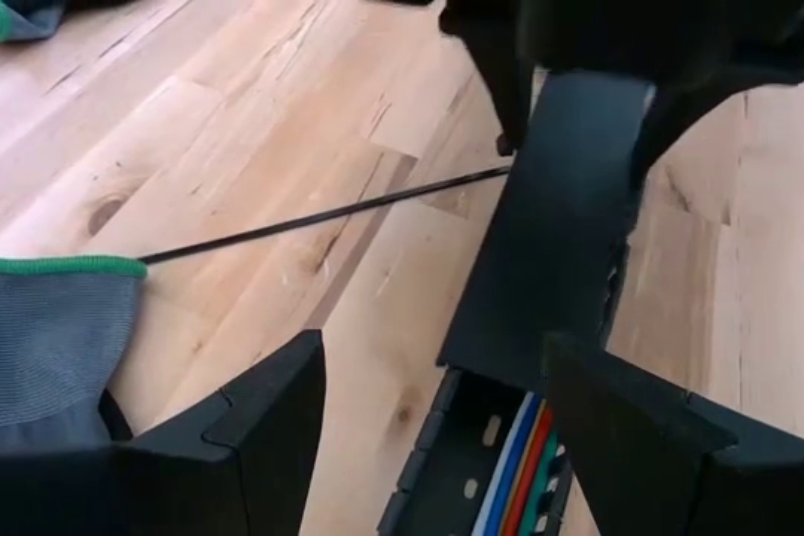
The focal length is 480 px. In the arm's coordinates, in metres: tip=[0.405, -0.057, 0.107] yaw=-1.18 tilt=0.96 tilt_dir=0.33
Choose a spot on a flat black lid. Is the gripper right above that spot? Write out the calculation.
Flat black lid: pixel (556, 222)
Spot straight below the gripper: (402, 466)
Error right in the picture: about 0.058 m
Error up in the picture: about 0.081 m
Picture right, in the arm's axes = (cos(yaw), sin(yaw)) = (cos(-1.18), sin(-1.18)) = (0.381, -0.925)
Picture up, in the arm's axes = (-sin(yaw), cos(yaw)) = (0.925, 0.381)
Move = error right * picture right + error up * picture up = 0.058 * (0.381, -0.925) + 0.081 * (0.925, 0.381) = (0.097, -0.023) m
Goal = tip + move = (0.405, -0.057) + (0.097, -0.023) = (0.502, -0.080) m
Length of the move = sqrt(0.097^2 + (-0.023)^2) = 0.100 m
Lined up (within 0.02 m)? 0.100 >= 0.02, so no
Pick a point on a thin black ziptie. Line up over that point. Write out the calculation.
Thin black ziptie: pixel (319, 218)
Spot straight below the gripper: (402, 466)
Error right in the picture: about -0.043 m
Error up in the picture: about 0.126 m
Picture right, in the arm's axes = (cos(yaw), sin(yaw)) = (cos(-1.18), sin(-1.18)) = (0.381, -0.925)
Picture up, in the arm's axes = (-sin(yaw), cos(yaw)) = (0.925, 0.381)
Move = error right * picture right + error up * picture up = -0.043 * (0.381, -0.925) + 0.126 * (0.925, 0.381) = (0.100, 0.088) m
Goal = tip + move = (0.405, -0.057) + (0.100, 0.088) = (0.505, 0.031) m
Length of the move = sqrt(0.100^2 + 0.088^2) = 0.133 m
Lined up before moving (within 0.02 m)? 0.133 >= 0.02, so no
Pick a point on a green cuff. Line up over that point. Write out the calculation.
Green cuff: pixel (23, 349)
Spot straight below the gripper: (402, 466)
Error right in the picture: about -0.155 m
Error up in the picture: about 0.039 m
Picture right, in the arm's axes = (cos(yaw), sin(yaw)) = (cos(-1.18), sin(-1.18)) = (0.381, -0.925)
Picture up, in the arm's axes = (-sin(yaw), cos(yaw)) = (0.925, 0.381)
Move = error right * picture right + error up * picture up = -0.155 * (0.381, -0.925) + 0.039 * (0.925, 0.381) = (-0.023, 0.158) m
Goal = tip + move = (0.405, -0.057) + (-0.023, 0.158) = (0.382, 0.101) m
Length of the move = sqrt((-0.023)^2 + 0.158^2) = 0.160 m
Lined up before moving (within 0.02 m)? 0.160 >= 0.02, so no
